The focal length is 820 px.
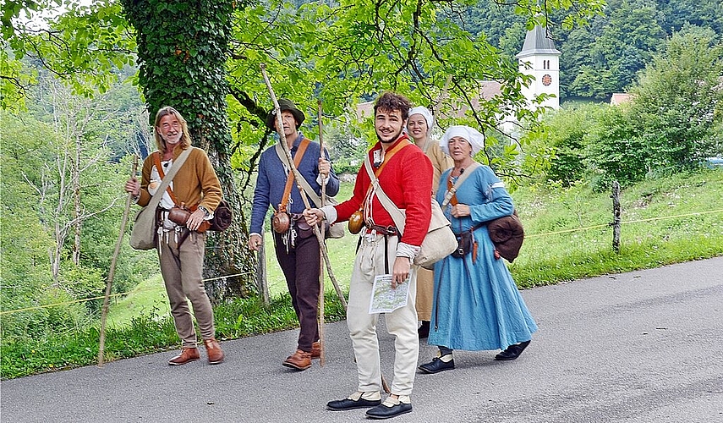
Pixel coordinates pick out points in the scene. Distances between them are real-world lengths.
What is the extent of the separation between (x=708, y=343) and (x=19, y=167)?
3202 cm

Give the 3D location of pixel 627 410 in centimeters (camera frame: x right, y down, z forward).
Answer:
(162, 122, 501)

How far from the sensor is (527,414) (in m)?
5.03

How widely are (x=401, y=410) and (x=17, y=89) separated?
12436 millimetres

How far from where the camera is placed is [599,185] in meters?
41.1

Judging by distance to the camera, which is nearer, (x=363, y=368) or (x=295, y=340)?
(x=363, y=368)

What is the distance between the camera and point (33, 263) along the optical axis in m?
30.8

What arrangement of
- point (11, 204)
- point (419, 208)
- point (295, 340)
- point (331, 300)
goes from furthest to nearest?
point (11, 204)
point (331, 300)
point (295, 340)
point (419, 208)

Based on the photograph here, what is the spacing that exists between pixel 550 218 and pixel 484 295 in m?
31.1

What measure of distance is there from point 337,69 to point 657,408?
864 centimetres

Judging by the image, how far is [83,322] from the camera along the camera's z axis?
2242cm

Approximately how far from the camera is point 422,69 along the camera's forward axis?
1295 cm

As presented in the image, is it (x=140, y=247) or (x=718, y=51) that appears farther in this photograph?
(x=718, y=51)

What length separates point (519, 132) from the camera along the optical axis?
47.7 feet

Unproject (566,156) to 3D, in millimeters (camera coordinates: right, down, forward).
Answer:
(11128, -2966, 44531)

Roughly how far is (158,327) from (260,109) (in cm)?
607

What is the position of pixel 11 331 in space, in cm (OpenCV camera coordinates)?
(-985, 337, 2303)

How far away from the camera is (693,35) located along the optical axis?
42969 mm

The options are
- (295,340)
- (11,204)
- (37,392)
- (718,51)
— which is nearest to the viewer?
(37,392)

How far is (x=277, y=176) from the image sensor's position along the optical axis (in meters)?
6.40

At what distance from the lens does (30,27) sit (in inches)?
522

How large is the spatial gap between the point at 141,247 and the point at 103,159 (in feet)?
97.4

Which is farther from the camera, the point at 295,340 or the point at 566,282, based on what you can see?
the point at 566,282
